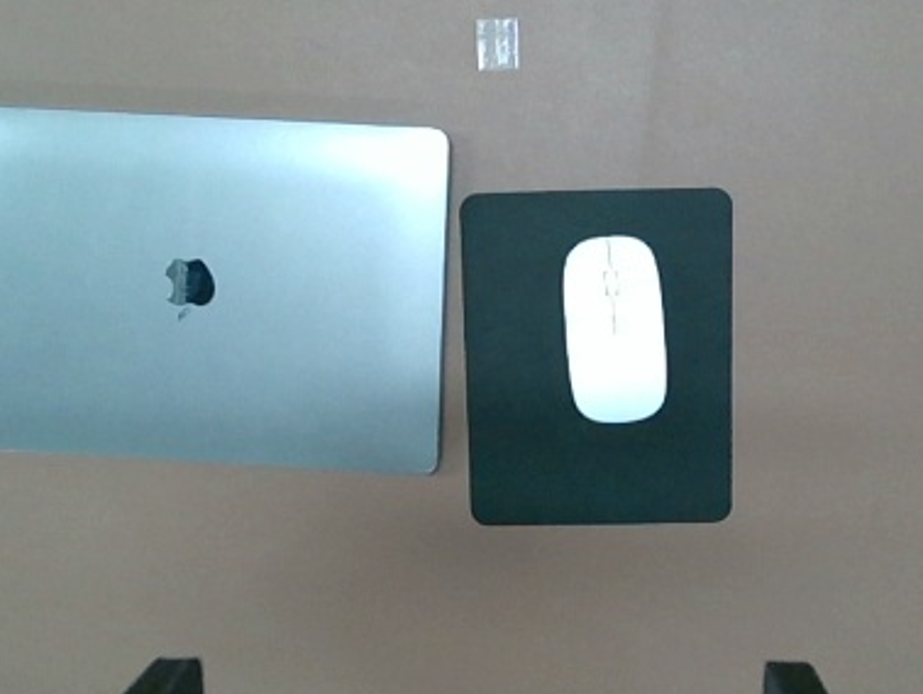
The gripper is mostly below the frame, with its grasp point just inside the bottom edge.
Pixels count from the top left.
Measured along the approach axis, the fingertips are short of the mouse at (616, 340) by 42 centimetres.
In the photo, the mouse at (616, 340) is found to the right of the gripper.
